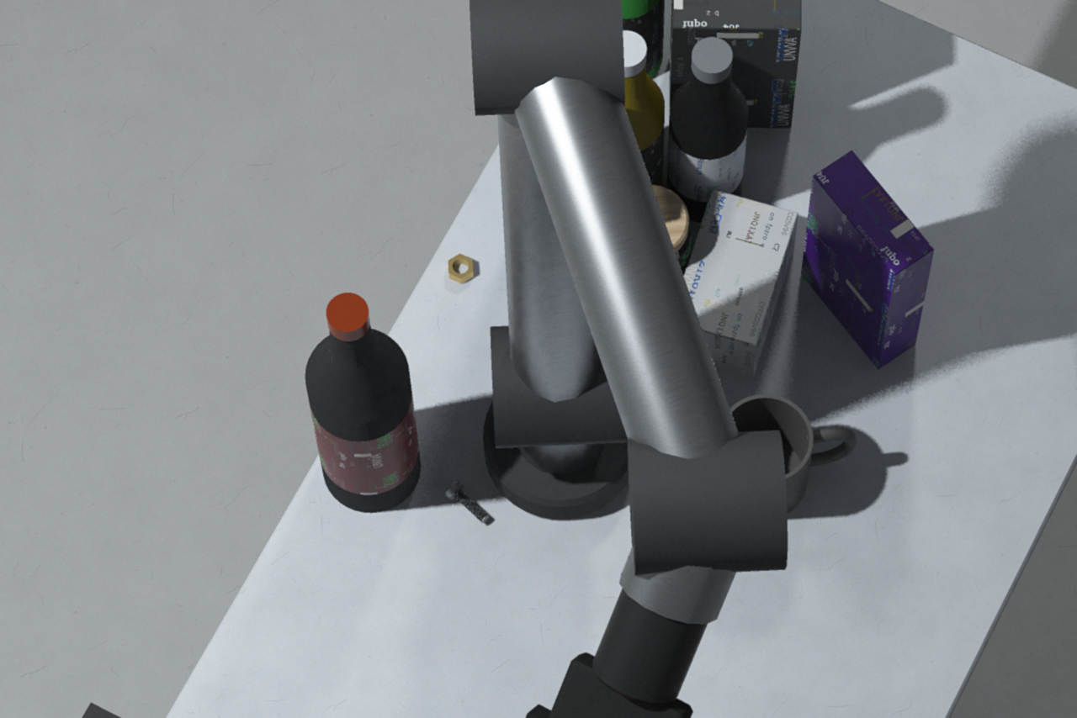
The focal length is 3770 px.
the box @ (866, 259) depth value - 2.80 m
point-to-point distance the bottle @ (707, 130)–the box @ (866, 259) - 0.16 m
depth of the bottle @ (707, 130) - 2.84 m
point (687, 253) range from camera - 2.89 m
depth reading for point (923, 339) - 2.94 m
